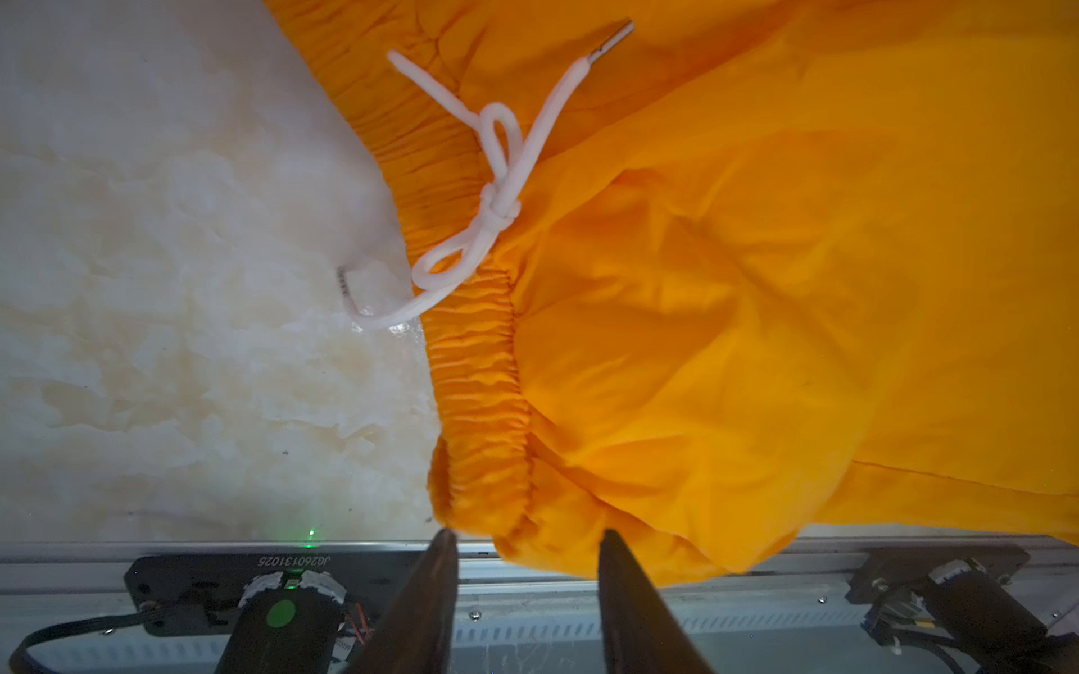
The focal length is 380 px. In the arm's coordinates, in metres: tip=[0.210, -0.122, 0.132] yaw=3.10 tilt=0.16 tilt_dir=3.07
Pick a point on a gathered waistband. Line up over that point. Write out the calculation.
Gathered waistband: pixel (485, 374)
Where the gripper would land: (496, 385)
Error right in the image ≈ -0.004 m
Error up in the image ≈ 0.005 m
Image right, in the arm's axes = (cos(yaw), sin(yaw)) = (cos(3.10), sin(3.10)) = (-0.999, 0.042)
Image up, in the arm's axes = (-sin(yaw), cos(yaw)) = (-0.042, -0.999)
Move = error right × image right + error up × image up = -0.004 × (-0.999, 0.042) + 0.005 × (-0.042, -0.999) = (0.004, -0.005) m
Target = tip + move = (0.210, -0.122) + (0.004, -0.005) = (0.214, -0.127) m
Length of the move = √(0.004² + (-0.005)²) = 0.006 m
Lined up before moving (within 0.02 m)? 0.006 < 0.02, so yes
